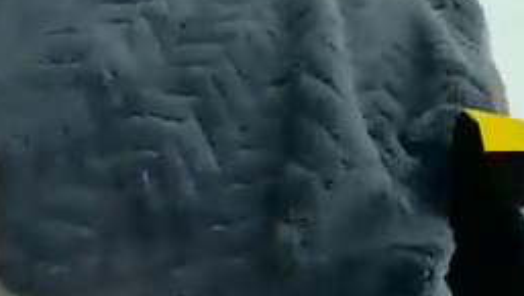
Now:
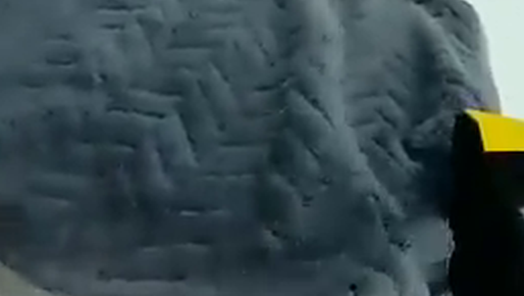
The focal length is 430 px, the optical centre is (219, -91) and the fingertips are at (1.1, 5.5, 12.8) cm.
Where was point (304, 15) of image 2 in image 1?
out of view
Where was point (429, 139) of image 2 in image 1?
[427, 132]
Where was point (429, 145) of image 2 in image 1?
[427, 139]
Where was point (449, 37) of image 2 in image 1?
[451, 29]
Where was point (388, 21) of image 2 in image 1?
[388, 10]
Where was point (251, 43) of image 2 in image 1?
[263, 34]
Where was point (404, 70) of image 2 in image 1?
[402, 61]
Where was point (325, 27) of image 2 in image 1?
[331, 10]
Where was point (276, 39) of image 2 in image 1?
[284, 27]
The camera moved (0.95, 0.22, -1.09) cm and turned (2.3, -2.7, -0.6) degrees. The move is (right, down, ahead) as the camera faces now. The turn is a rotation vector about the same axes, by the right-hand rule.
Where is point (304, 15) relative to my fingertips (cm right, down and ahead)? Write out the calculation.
Match in image 1: out of view, so can't triangulate
Depth by eye ≈ 23.2 cm
Right of the camera ≈ 4.8 cm
Down from the camera ≈ 5.9 cm
Offset = (right, down, depth) − fingertips = (4.8, 5.9, 23.2) − (1.1, 5.5, 12.8) = (3.7, 0.4, 10.4) cm
Between the fingers? no
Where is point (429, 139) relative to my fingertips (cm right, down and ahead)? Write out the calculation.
Match in image 1: (427, 132)
Lens distortion: too large to triangulate
Depth by eye ≈ 15.6 cm
Right of the camera ≈ 9.4 cm
Down from the camera ≈ 10.3 cm
Offset = (right, down, depth) − fingertips = (9.4, 10.3, 15.6) − (1.1, 5.5, 12.8) = (8.3, 4.8, 2.8) cm
Between the fingers? no
